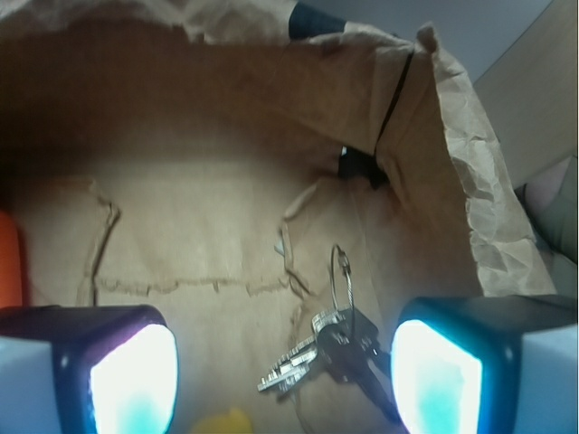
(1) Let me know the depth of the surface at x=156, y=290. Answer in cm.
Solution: 15.4
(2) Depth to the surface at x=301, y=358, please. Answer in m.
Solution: 0.158
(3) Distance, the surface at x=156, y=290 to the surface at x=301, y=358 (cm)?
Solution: 8.5
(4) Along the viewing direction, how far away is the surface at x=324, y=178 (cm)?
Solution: 19.4
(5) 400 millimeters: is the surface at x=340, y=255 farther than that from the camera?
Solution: no
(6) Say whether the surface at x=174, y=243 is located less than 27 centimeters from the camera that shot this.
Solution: yes
